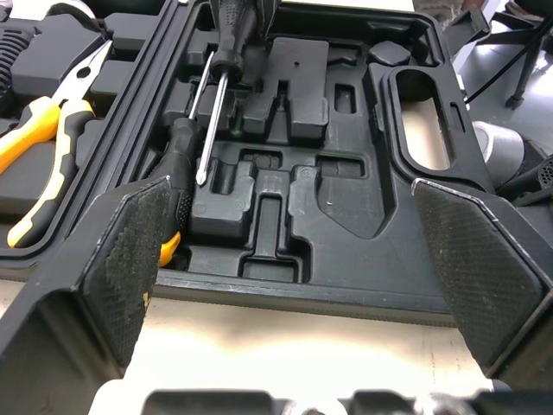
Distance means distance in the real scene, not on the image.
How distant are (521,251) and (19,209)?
192 millimetres

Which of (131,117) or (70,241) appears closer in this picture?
(70,241)

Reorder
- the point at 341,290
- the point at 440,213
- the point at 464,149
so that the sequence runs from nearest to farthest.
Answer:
the point at 440,213
the point at 341,290
the point at 464,149

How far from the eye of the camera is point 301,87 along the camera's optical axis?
0.210 meters

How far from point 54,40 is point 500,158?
40.7cm

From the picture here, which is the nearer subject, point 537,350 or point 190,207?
point 537,350

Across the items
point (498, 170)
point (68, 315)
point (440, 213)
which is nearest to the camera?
point (68, 315)

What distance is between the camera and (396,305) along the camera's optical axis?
13.2 centimetres

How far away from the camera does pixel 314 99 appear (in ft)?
0.670

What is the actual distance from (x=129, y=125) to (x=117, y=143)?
13 mm

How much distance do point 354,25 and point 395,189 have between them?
15.1 cm

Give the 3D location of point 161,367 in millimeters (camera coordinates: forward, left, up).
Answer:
(152, 52, -73)

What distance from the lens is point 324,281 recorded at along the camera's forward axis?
0.141 m

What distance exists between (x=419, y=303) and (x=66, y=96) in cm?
20.9

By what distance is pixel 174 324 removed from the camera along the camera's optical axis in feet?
0.539

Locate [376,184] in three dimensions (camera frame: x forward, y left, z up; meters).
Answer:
(0.187, -0.055, 0.012)

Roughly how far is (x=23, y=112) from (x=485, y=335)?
221mm

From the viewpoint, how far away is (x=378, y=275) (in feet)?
0.471

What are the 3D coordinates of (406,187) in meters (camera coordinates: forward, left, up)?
(0.171, -0.065, 0.010)

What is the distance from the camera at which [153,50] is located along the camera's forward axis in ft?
0.696

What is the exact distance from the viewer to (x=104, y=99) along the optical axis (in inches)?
7.66

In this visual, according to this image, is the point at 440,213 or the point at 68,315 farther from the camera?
the point at 440,213

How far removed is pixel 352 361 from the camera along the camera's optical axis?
15.6 cm
